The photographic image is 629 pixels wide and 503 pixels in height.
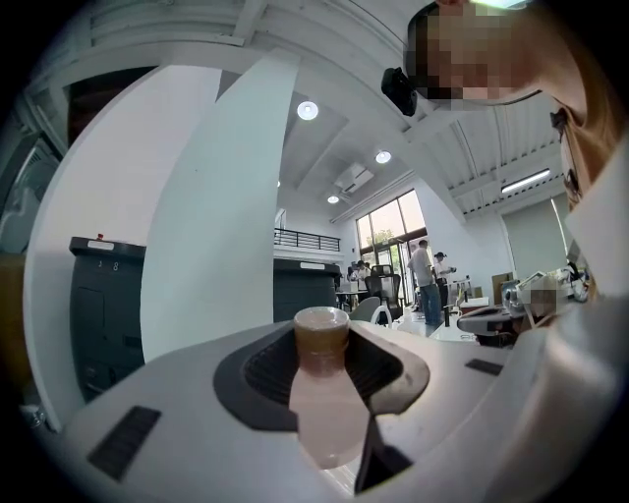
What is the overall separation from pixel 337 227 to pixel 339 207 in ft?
3.342

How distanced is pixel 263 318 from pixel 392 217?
607.7cm

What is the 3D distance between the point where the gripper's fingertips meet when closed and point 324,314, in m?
0.008

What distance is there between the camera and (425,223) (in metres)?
4.093

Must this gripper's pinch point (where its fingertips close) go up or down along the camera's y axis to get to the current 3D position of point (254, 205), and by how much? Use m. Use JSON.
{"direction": "up", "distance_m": 0.134}

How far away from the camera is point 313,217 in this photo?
262.98 inches

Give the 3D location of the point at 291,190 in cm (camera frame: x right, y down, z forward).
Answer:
(-107.2, -260.0, 609.8)

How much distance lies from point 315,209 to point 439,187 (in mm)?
5318

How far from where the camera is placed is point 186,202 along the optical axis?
0.191 metres

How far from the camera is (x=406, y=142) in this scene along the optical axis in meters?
1.334

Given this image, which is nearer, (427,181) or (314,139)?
(427,181)

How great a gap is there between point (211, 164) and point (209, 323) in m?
0.275

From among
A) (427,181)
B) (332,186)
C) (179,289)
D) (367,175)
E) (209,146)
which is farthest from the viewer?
(332,186)

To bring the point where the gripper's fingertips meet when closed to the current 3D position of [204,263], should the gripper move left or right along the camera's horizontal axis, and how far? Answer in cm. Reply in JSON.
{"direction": "left", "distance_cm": 17.5}

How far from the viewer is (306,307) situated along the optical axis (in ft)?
2.009

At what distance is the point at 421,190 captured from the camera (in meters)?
4.148

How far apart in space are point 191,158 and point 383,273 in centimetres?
219.9

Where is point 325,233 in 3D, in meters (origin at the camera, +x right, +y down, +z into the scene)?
(0.446, -0.798, 6.924)

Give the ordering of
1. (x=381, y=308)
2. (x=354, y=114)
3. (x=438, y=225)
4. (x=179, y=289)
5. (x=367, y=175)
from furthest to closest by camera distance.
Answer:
(x=367, y=175)
(x=438, y=225)
(x=354, y=114)
(x=381, y=308)
(x=179, y=289)

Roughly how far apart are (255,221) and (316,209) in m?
6.843

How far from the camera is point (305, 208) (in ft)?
21.289

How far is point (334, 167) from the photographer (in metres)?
5.015

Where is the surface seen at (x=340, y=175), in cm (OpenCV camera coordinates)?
(92.0, -285.3, 525.9)

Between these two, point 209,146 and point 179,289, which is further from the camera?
point 209,146

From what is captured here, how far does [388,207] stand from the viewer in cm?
545.5

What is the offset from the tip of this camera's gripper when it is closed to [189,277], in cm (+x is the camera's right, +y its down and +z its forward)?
(-19.3, -1.3, 6.7)

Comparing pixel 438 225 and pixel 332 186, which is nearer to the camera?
pixel 438 225
